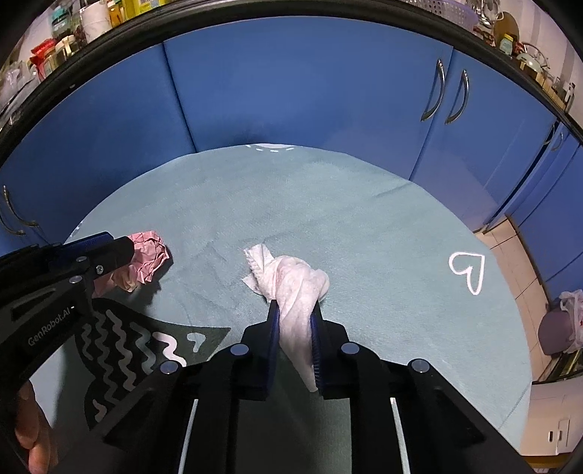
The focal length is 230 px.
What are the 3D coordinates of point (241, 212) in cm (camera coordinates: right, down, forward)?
(-4.2, -2.1, 19.0)

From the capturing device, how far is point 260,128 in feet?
0.848

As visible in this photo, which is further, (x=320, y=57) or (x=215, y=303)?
(x=320, y=57)

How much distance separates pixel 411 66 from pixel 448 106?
11.9cm

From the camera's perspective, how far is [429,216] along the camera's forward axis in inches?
7.29

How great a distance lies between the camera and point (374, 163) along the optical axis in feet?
1.168

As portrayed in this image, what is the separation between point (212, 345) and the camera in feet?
0.430

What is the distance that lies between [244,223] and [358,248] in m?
0.092

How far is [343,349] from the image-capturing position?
0.074 m

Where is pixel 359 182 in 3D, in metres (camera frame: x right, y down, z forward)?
(0.064, -0.052, 0.206)

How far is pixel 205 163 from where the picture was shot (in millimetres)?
234

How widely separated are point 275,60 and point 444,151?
36.7 centimetres

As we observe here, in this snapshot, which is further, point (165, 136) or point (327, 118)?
point (327, 118)

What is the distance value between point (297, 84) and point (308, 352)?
25.8cm

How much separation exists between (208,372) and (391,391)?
2.52 inches

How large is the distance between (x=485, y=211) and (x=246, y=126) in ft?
3.190

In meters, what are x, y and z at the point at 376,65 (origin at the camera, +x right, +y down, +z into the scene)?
(0.103, -0.212, 0.209)

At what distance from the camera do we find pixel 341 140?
0.304 m

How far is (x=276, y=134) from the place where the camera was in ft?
0.891

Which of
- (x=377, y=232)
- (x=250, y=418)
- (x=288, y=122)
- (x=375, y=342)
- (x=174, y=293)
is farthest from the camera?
(x=288, y=122)

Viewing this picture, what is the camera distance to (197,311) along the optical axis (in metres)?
0.144

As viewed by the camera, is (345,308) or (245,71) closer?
(345,308)

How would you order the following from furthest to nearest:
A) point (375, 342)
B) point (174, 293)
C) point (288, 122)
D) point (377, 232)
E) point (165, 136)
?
point (288, 122), point (165, 136), point (377, 232), point (174, 293), point (375, 342)
